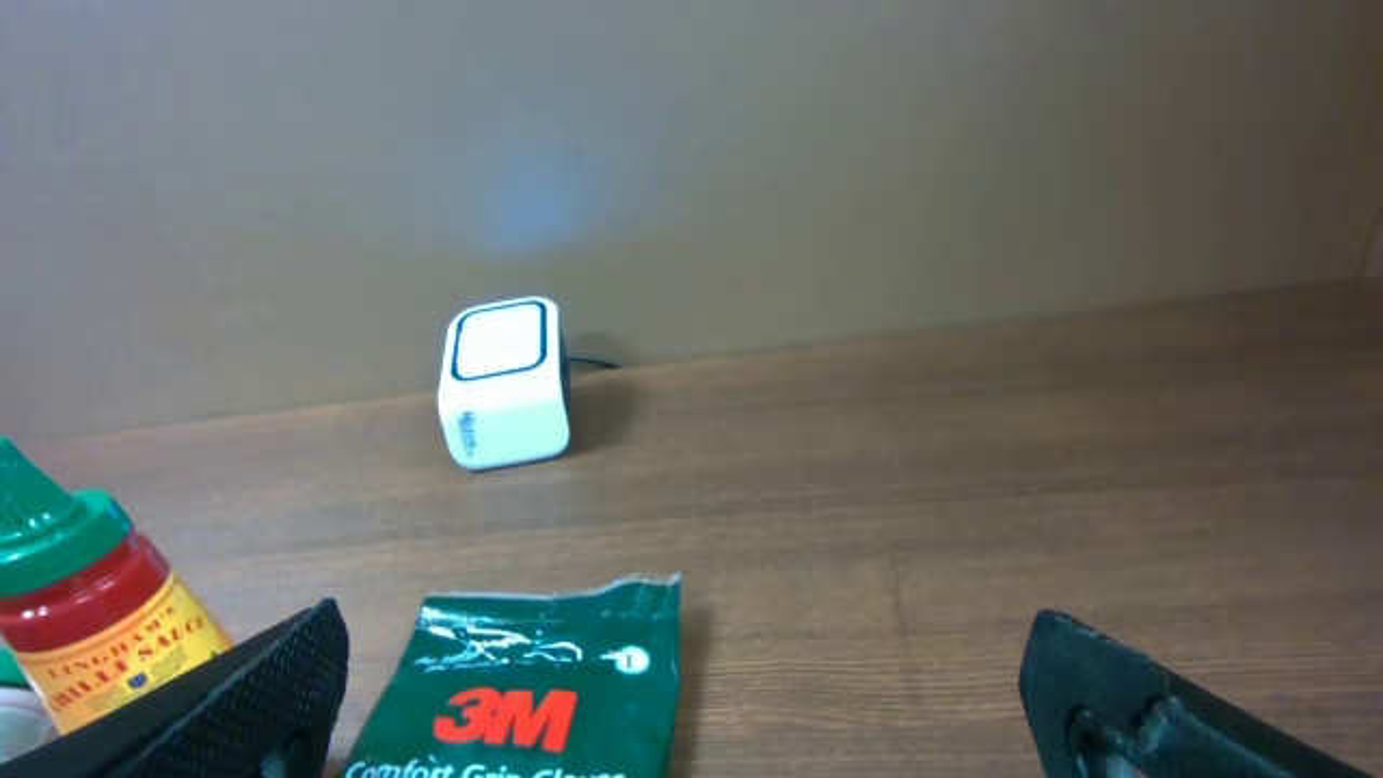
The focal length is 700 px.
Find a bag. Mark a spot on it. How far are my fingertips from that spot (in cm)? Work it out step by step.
Where the fingertips would meet: pixel (683, 644), depth ≈ 9.5 cm
Bag: pixel (530, 692), depth ≈ 30.4 cm
Ahead = object depth − fingertip depth = 30.4 − 9.5 = 20.9 cm
Right of the fingertips ≈ -6.7 cm
Down from the fingertips ≈ 9.9 cm
Straight-line distance = √(ahead² + right² + down²) = √(20.9² + (-6.7)² + 9.9²) = 24.1 cm
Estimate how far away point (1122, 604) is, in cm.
31.8
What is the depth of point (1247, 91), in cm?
51.9
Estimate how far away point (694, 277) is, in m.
0.607
